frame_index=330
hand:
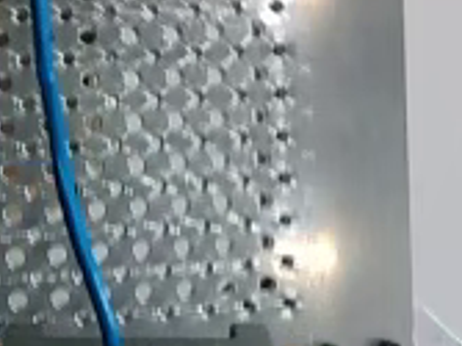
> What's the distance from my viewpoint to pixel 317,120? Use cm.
41.0 cm
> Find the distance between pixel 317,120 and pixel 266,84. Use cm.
3.0 cm
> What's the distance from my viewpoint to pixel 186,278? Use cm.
39.3 cm
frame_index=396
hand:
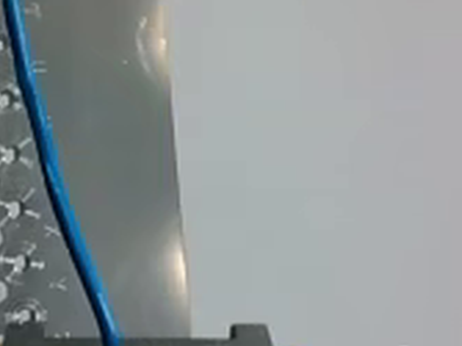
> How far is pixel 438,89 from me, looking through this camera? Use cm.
36.9 cm
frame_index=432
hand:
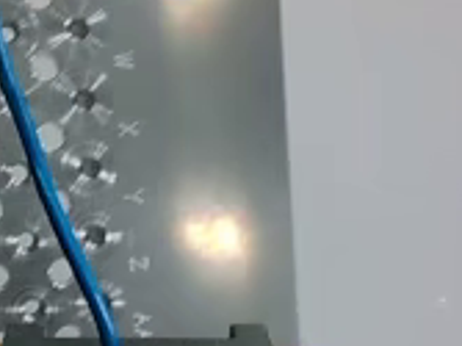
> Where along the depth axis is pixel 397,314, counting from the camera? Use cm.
27.9 cm
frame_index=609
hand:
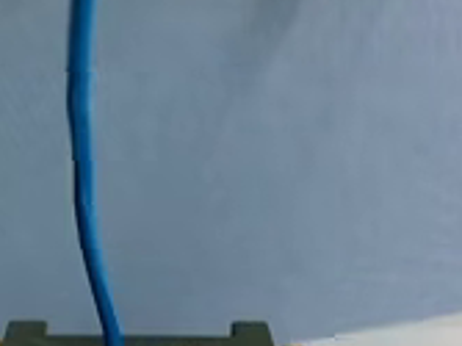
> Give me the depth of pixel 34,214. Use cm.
76.4 cm
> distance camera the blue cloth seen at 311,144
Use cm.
73.3 cm
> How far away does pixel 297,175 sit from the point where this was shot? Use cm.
75.0 cm
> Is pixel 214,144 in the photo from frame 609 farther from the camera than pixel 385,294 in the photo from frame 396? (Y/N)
Y
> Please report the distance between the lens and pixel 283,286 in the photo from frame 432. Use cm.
25.8 cm
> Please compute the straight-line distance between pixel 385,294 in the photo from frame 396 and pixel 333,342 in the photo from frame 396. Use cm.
3.0 cm
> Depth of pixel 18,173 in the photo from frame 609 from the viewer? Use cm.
73.9 cm
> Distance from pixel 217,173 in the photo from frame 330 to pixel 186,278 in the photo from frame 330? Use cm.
5.2 cm
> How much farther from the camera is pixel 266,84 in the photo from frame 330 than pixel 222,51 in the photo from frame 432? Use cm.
15.2 cm
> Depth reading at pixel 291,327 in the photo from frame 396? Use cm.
34.1 cm
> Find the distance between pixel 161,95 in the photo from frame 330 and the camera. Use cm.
39.4 cm
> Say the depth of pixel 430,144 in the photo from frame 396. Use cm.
36.6 cm
